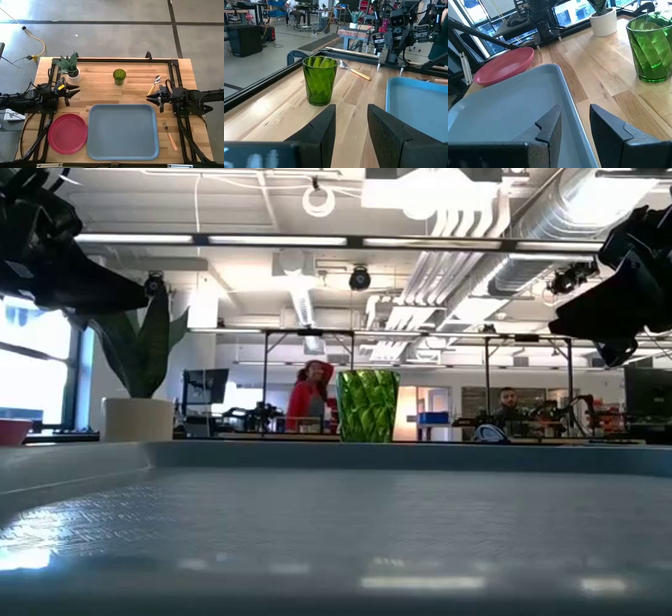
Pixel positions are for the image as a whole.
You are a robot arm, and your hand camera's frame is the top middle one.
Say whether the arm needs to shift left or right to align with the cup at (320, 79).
left
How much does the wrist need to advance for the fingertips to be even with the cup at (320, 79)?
10.0 inches
